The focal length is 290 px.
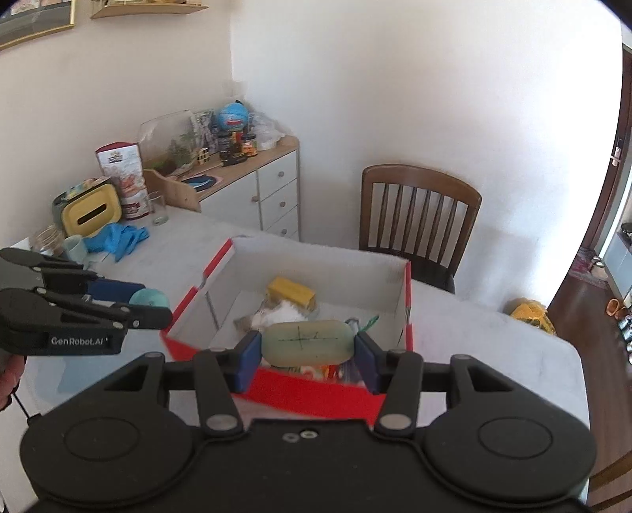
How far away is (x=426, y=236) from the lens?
3.639 ft

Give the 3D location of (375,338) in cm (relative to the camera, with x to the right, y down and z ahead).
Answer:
(10.0, 10.6, 43.1)

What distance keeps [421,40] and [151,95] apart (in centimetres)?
97.6

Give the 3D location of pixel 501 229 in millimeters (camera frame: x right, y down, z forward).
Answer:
(764, -155, 989)

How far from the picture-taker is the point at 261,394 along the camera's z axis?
0.316 meters

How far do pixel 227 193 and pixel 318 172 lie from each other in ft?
1.642

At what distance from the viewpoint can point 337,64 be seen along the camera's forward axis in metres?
0.919

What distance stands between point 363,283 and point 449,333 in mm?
166

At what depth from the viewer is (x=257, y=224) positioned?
3.612ft

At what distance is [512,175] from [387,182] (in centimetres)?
49.2

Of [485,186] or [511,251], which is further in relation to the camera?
[511,251]

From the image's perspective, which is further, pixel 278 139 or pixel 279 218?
pixel 279 218

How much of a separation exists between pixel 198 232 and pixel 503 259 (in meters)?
1.148

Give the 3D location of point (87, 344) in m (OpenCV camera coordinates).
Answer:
(-0.119, 0.041, 0.121)

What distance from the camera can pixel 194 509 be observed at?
0.105 feet

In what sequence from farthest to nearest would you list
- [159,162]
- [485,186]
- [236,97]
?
[236,97] → [485,186] → [159,162]

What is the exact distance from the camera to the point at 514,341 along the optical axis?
406mm

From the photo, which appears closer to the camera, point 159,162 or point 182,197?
point 182,197

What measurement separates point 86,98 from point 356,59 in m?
0.947

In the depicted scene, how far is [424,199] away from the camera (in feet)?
3.419

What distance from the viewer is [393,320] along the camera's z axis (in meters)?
0.457

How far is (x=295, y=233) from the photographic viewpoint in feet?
4.661

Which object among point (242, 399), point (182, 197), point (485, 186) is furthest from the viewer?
point (485, 186)
